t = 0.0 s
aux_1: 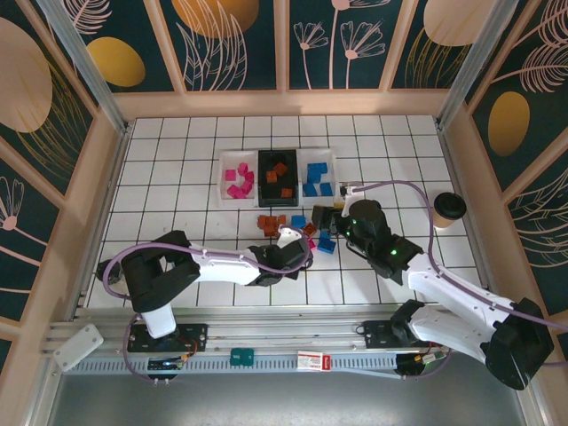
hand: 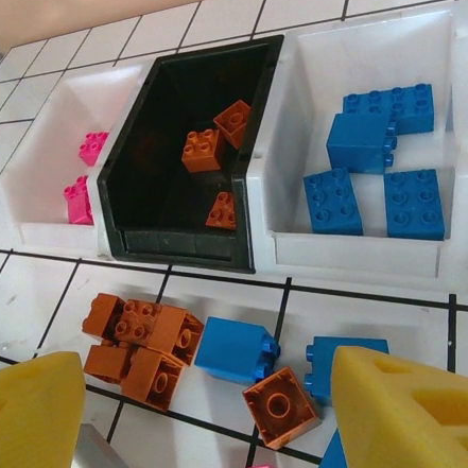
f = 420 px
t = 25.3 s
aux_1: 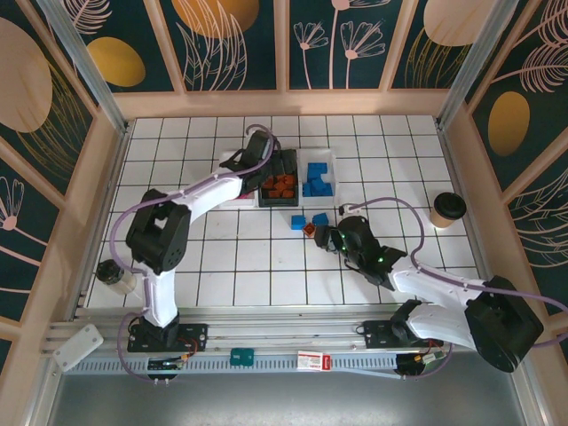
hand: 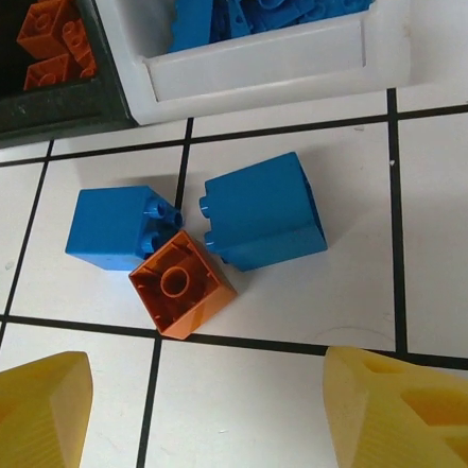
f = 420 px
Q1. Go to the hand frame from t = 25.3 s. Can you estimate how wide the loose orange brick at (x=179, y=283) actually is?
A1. 3.3 cm.

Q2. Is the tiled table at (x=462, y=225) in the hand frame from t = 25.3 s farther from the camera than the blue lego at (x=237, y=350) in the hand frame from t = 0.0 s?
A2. No.

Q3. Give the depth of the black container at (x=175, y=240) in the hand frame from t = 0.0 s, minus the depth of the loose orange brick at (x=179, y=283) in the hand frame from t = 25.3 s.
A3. 12.7 cm.

